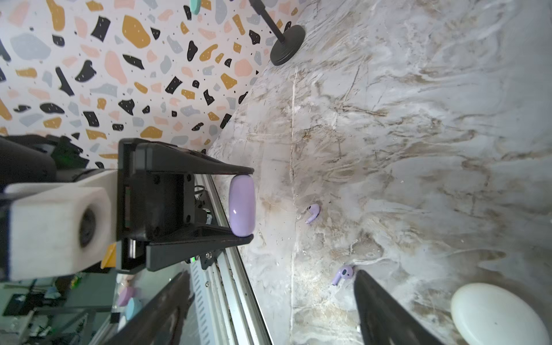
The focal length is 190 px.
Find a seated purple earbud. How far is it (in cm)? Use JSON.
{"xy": [346, 272], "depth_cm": 22.8}
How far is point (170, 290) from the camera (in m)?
0.08
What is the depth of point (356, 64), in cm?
35.9
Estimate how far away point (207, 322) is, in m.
0.36
